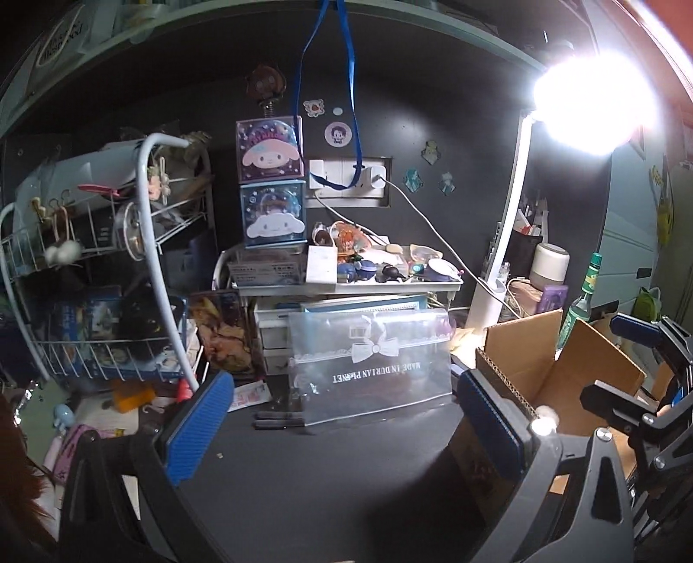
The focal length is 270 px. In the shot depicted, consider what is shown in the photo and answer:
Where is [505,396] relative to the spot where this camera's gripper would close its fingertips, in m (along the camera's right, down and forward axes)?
(0.124, 0.045, 0.036)

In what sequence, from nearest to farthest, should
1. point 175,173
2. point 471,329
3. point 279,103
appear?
1. point 175,173
2. point 279,103
3. point 471,329

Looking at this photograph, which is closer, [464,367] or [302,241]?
[302,241]

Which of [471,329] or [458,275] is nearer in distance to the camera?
[458,275]

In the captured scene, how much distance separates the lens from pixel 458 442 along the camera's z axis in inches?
10.64

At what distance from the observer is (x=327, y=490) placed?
0.791 feet

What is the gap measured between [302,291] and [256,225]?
0.110 metres

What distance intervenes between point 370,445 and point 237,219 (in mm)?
430

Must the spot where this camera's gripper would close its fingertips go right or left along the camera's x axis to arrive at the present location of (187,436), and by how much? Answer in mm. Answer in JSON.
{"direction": "left", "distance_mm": 52}

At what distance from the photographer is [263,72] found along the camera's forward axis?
278 millimetres

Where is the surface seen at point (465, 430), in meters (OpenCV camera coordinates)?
(0.139, 0.160, 0.256)

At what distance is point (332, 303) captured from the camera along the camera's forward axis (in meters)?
0.361

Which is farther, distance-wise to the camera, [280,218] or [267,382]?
[267,382]

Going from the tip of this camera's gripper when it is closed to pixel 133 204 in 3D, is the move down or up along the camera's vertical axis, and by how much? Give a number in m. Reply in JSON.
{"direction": "up", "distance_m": 0.117}

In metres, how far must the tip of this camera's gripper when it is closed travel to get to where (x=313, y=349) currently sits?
0.207

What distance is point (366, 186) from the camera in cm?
49.3

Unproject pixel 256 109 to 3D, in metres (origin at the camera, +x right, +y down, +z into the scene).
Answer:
(-0.156, -0.323, 0.366)

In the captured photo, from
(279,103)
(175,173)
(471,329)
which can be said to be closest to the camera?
(175,173)

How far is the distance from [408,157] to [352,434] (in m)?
0.492

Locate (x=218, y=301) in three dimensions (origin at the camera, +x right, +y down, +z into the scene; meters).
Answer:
(-0.178, 0.011, 0.343)

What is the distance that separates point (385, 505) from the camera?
0.223 meters

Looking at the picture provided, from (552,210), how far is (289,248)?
2.037ft

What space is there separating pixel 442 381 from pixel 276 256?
0.300 metres

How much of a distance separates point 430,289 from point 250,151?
313 mm

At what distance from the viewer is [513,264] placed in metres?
0.543

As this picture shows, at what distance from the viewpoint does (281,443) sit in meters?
0.299

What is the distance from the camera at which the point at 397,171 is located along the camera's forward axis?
0.475 metres
